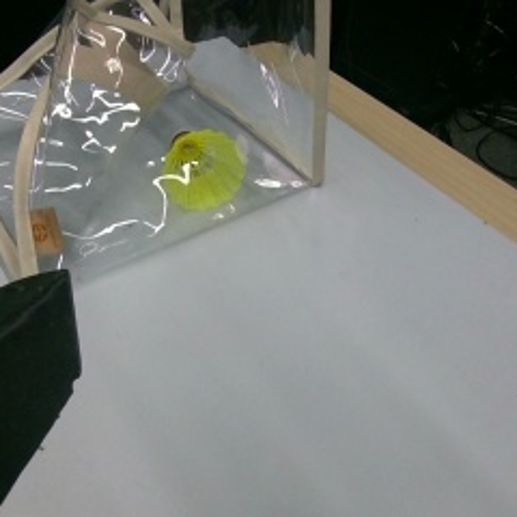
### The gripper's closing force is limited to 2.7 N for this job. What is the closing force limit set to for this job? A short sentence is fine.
The closing force limit is 2.7 N.

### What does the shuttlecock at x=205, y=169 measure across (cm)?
Around 6.6cm

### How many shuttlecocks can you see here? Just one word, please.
One

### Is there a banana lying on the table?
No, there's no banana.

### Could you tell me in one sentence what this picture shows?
A clear plastic bag with beige trim sits on a white tabletop, holding a yellow shuttlecock and a small wooden block, with a dark gripper part at the left edge.

